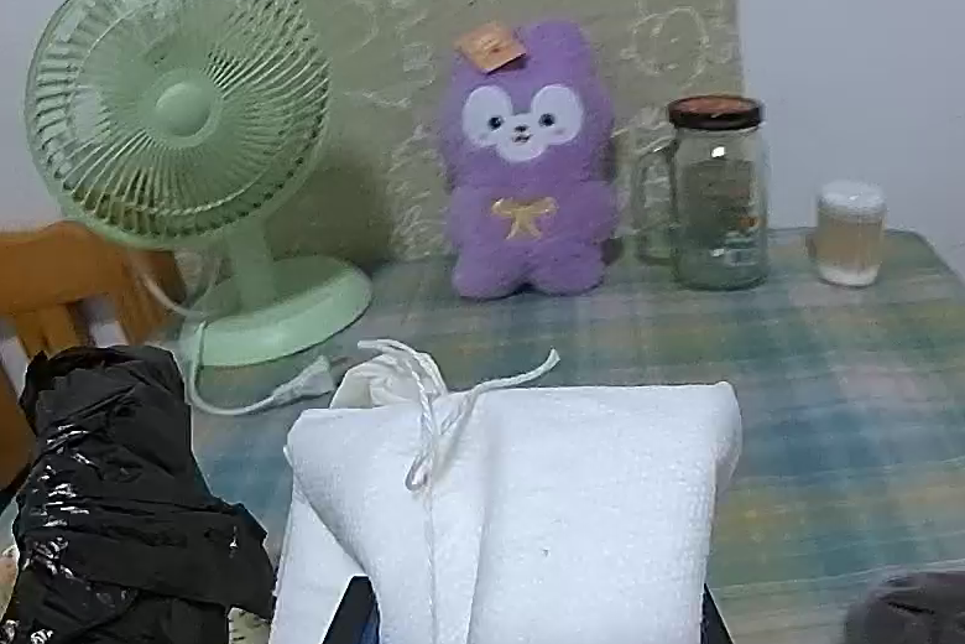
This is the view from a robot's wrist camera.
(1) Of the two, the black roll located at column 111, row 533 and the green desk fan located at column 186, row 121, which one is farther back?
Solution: the green desk fan
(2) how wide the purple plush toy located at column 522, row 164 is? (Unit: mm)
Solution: about 131 millimeters
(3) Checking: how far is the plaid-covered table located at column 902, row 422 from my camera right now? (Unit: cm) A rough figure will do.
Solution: about 41 centimeters
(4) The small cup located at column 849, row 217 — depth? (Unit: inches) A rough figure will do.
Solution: about 21 inches
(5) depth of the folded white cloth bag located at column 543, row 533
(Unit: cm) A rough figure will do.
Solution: about 10 centimeters
